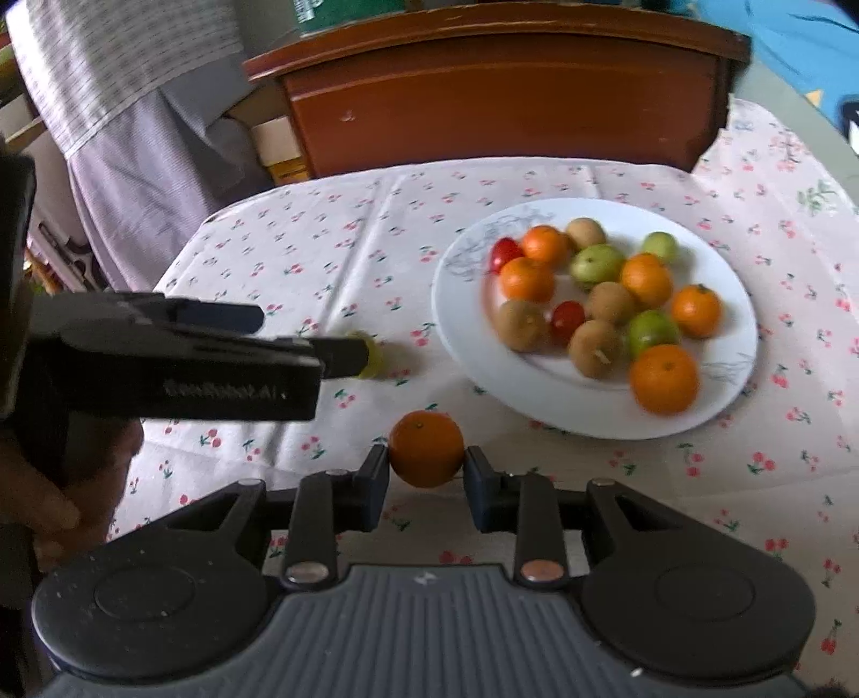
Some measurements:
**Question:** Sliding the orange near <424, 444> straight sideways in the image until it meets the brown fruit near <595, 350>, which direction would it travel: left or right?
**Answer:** right

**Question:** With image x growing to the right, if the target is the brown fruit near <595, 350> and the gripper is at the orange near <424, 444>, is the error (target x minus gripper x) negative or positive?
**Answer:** positive

